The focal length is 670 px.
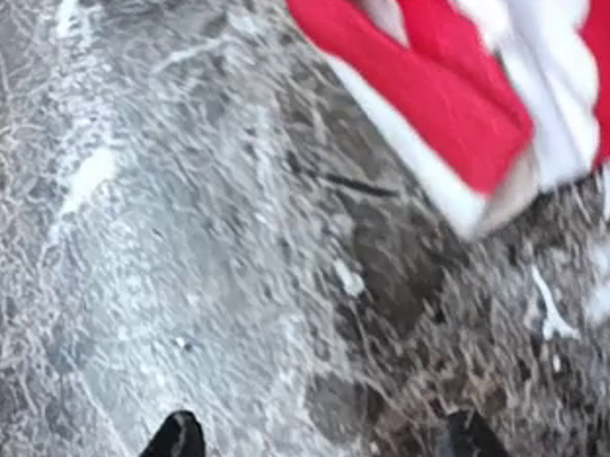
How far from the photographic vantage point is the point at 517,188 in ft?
0.434

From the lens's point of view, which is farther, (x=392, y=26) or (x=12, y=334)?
(x=12, y=334)

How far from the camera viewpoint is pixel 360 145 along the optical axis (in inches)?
5.80

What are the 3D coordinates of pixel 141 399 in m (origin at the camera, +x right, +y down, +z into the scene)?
(-0.038, 0.040, 0.150)

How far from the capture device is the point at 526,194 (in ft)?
0.442

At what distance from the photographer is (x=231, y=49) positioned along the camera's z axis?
15.1cm

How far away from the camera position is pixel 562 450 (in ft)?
0.458

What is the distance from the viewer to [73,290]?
0.502 feet

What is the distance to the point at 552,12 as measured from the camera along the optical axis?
0.135 meters

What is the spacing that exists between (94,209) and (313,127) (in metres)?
0.055

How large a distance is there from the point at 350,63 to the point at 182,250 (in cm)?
5.7

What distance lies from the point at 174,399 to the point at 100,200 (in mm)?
50

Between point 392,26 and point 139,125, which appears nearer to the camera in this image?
point 392,26

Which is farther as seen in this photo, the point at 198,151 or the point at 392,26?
the point at 198,151

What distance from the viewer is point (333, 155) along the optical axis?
14.8cm

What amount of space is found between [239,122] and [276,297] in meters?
0.041

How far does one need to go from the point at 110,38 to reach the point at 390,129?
7.3 cm

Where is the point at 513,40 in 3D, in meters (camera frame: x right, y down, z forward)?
(0.043, -0.039, 0.132)

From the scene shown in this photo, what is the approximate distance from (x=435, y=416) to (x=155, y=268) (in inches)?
2.81

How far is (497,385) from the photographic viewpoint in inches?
5.59

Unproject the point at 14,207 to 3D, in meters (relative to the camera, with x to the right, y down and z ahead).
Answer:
(-0.072, -0.005, 0.156)
